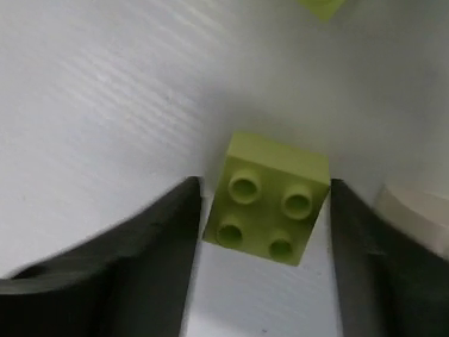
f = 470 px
[request] What width must the gripper clear to close on the green brick at (x=273, y=189)?
[reply] About 0.030 metres, judging by the image.
[request] Range to the green brick at (x=273, y=189)?
[reply] That's 0.136 metres.
